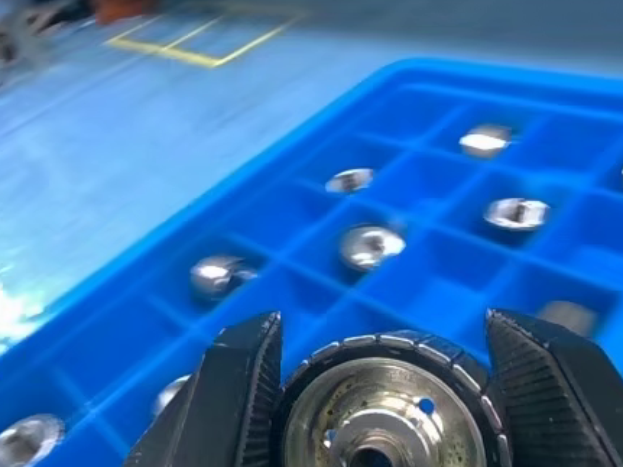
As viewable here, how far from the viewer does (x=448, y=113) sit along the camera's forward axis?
1.056ft

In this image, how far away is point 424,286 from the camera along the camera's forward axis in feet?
0.823

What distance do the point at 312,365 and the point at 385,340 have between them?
0.038 feet

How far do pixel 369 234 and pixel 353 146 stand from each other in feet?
0.262

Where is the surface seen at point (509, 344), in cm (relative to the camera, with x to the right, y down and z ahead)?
(3.1, 1.7, 8.8)

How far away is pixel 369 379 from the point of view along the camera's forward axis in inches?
3.38

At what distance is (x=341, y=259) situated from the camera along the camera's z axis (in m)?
0.265

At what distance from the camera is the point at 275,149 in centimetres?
29.9

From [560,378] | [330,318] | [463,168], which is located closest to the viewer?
[560,378]

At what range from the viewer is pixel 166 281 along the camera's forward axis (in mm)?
264

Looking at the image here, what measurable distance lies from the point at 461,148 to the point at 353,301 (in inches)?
5.03

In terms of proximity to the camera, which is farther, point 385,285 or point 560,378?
point 385,285

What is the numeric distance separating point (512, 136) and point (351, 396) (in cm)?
24.7

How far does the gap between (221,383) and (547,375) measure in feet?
0.141

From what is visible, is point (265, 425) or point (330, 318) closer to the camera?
point (265, 425)

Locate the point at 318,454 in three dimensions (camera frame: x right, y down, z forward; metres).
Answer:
(0.001, 0.033, 0.083)

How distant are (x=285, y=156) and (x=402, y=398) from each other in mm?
226

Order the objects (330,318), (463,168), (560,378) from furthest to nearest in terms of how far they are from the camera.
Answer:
1. (463,168)
2. (330,318)
3. (560,378)

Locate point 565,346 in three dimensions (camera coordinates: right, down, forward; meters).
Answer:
(0.036, 0.016, 0.078)

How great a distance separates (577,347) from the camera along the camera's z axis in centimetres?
7.7

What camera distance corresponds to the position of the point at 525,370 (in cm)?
8.1

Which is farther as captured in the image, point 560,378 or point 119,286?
point 119,286

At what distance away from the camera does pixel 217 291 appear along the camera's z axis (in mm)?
260
